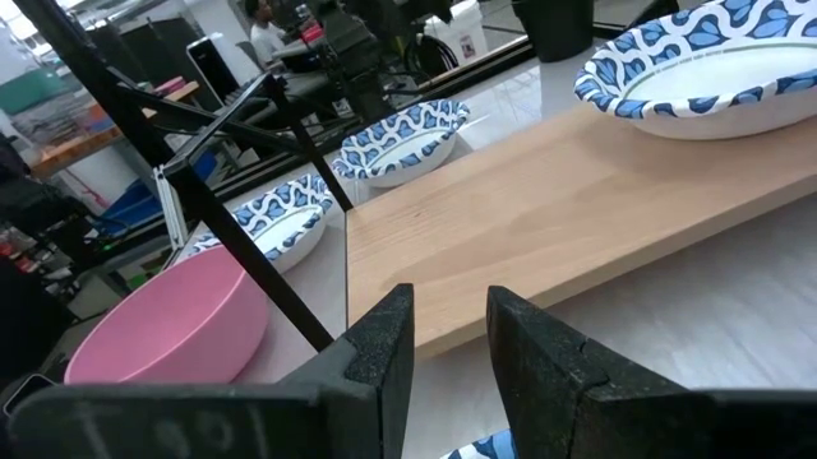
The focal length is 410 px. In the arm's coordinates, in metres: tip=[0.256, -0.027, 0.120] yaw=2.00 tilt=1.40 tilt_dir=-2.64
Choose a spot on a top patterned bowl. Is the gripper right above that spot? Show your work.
Top patterned bowl: pixel (705, 74)
Spot straight below the gripper: (533, 455)
Gap right in the picture ≈ 0.203 m
Gap up in the picture ≈ 0.253 m
Picture right, in the arm's axes = (cos(yaw), sin(yaw)) = (cos(2.00), sin(2.00)) = (-0.416, 0.909)
Picture up, in the arm's axes = (-sin(yaw), cos(yaw)) = (-0.909, -0.416)
Move = gap right × picture right + gap up × picture up = 0.203 × (-0.416, 0.909) + 0.253 × (-0.909, -0.416) = (-0.314, 0.079) m
Goal = tip + move = (0.256, -0.027) + (-0.314, 0.079) = (-0.058, 0.052) m
Length of the move = √((-0.314)² + 0.079²) = 0.324 m
Lined up (within 0.02 m)? 0.324 ≥ 0.02, so no
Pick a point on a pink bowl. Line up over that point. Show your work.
Pink bowl: pixel (180, 351)
Spot straight below the gripper: (533, 455)
Gap right in the picture ≈ -0.194 m
Gap up in the picture ≈ 0.094 m
Picture right, in the arm's axes = (cos(yaw), sin(yaw)) = (cos(2.00), sin(2.00)) = (-0.416, 0.909)
Picture up, in the arm's axes = (-sin(yaw), cos(yaw)) = (-0.909, -0.416)
Move = gap right × picture right + gap up × picture up = -0.194 × (-0.416, 0.909) + 0.094 × (-0.909, -0.416) = (-0.005, -0.215) m
Goal = tip + move = (0.256, -0.027) + (-0.005, -0.215) = (0.251, -0.242) m
Length of the move = √((-0.005)² + (-0.215)²) = 0.215 m
Lined up before moving (within 0.02 m)? 0.215 ≥ 0.02, so no
